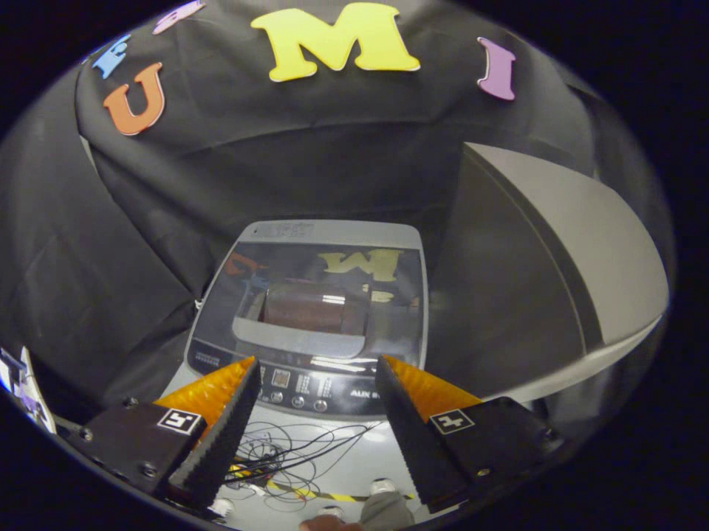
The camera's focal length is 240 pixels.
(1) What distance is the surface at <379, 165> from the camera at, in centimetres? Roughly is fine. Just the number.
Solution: 27
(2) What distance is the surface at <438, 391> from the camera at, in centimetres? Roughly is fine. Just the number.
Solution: 10
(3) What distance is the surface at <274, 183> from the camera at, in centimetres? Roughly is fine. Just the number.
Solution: 31
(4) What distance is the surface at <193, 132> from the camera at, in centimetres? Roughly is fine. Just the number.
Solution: 22
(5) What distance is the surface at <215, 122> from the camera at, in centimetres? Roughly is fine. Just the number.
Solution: 21
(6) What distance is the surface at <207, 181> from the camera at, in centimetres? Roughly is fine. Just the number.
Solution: 31
